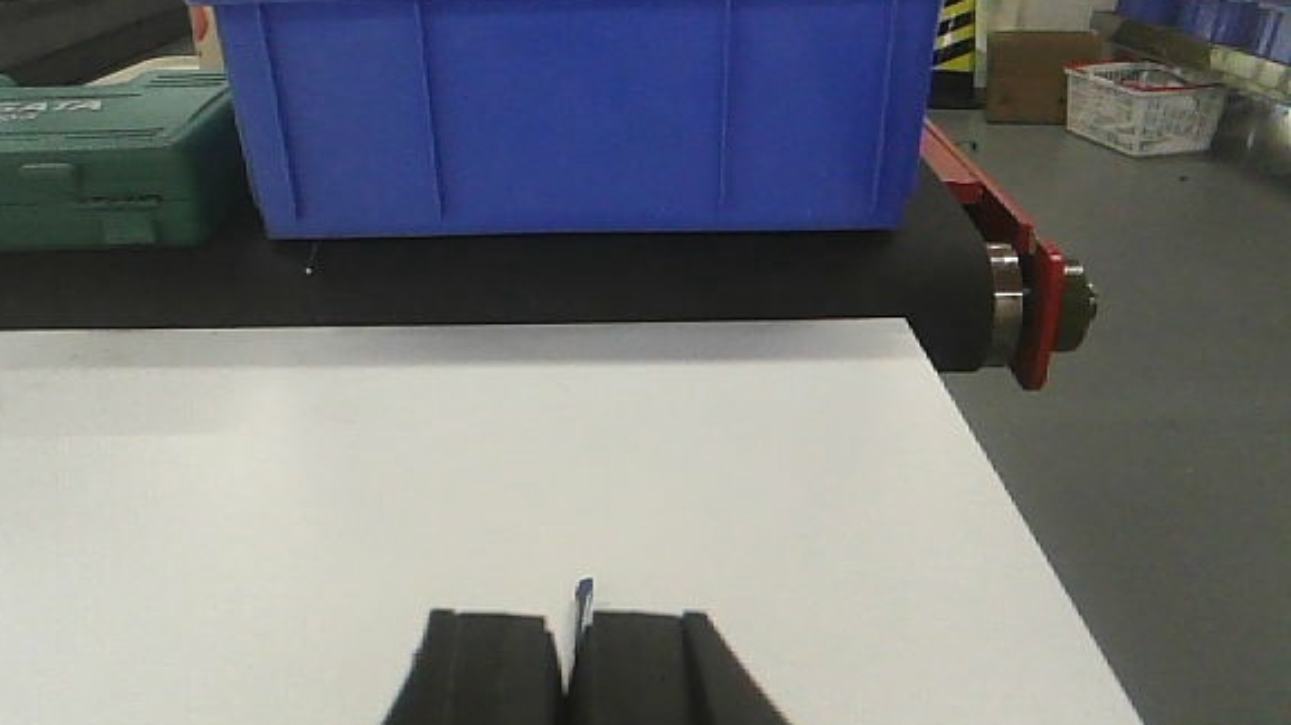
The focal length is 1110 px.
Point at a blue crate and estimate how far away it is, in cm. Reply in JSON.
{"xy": [676, 77], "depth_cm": 70.3}
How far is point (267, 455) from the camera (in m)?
0.59
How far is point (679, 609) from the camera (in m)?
0.46
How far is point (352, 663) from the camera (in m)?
0.43
